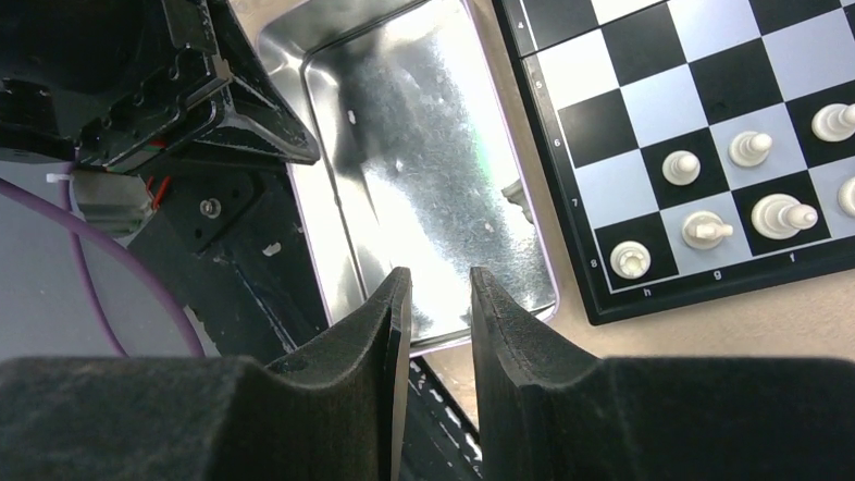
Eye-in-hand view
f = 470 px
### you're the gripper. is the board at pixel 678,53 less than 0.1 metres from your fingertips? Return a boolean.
False

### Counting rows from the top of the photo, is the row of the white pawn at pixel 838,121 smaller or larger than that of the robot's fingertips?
Smaller

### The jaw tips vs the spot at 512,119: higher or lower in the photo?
Lower

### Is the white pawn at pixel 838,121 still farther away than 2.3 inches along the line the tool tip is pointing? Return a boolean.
True

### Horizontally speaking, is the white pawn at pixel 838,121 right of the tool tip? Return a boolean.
True

